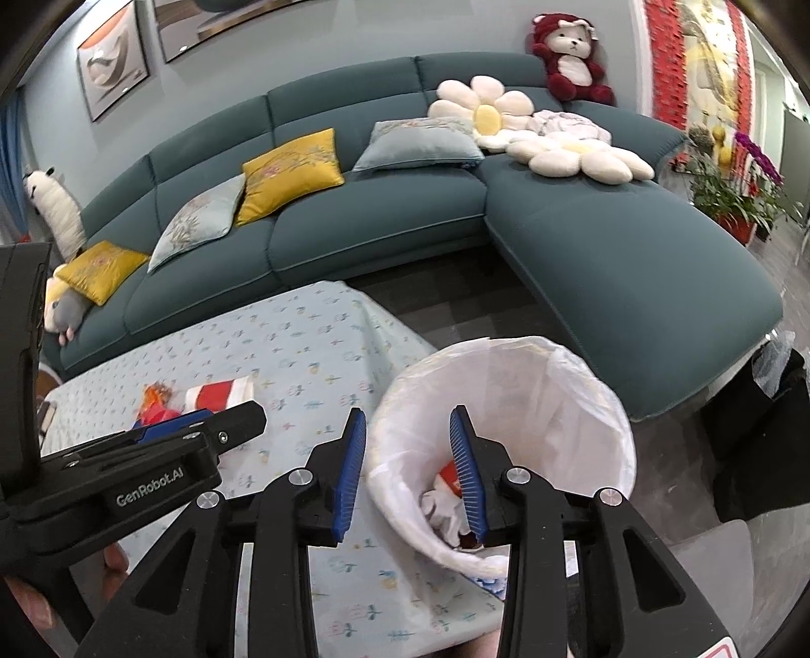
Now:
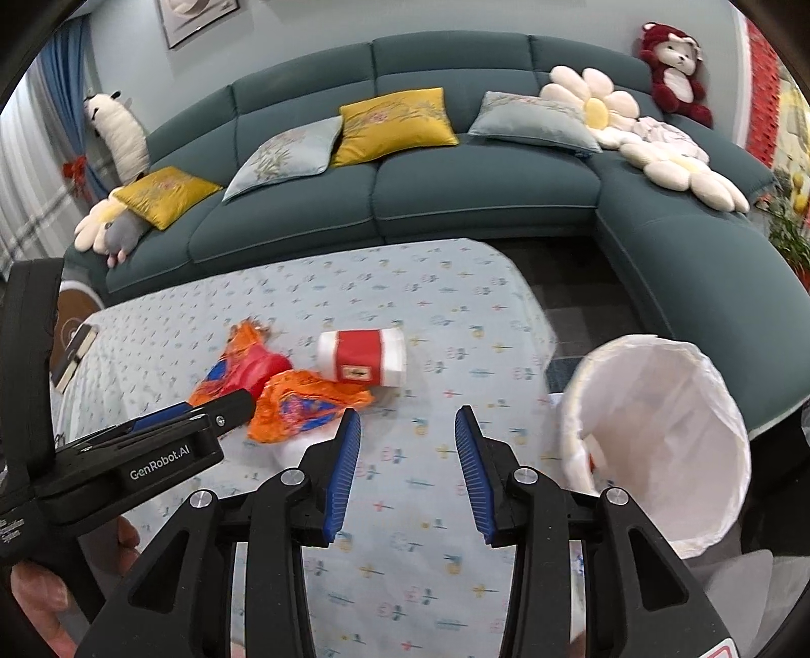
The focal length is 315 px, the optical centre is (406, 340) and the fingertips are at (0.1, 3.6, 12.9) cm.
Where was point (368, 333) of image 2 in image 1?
[225, 384]
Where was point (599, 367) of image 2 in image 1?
[418, 382]
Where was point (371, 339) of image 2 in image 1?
[222, 390]
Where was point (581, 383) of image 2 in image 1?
[389, 403]
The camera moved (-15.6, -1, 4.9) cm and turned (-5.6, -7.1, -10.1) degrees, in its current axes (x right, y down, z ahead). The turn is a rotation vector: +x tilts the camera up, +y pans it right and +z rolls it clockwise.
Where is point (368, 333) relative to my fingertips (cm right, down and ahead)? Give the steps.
In image 1: (225, 384)
Lens distortion: too large to triangulate
Depth ≈ 33.0 cm
Right of the camera = (x − centre x) × depth / focal length = (368 − 406) × 33.0 / 315 = -4.0 cm
Down from the camera = (y − centre y) × depth / focal length = (333 − 340) × 33.0 / 315 = -0.7 cm
From the fingertips = (right, down, depth) − fingertips = (-4.0, -0.7, 33.0) − (0.1, 3.6, 12.9) = (-4.1, -4.3, 20.1) cm
Is that point where the fingertips would close? no
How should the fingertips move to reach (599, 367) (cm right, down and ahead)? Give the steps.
In image 1: (418, 382)
Lens distortion: too large to triangulate
Depth ≈ 28.3 cm
Right of the camera ≈ 20.0 cm
Down from the camera ≈ 2.8 cm
From the fingertips = (right, down, depth) − fingertips = (20.0, 2.8, 28.3) − (0.1, 3.6, 12.9) = (19.9, -0.8, 15.4) cm
Is that point where the fingertips would close? no
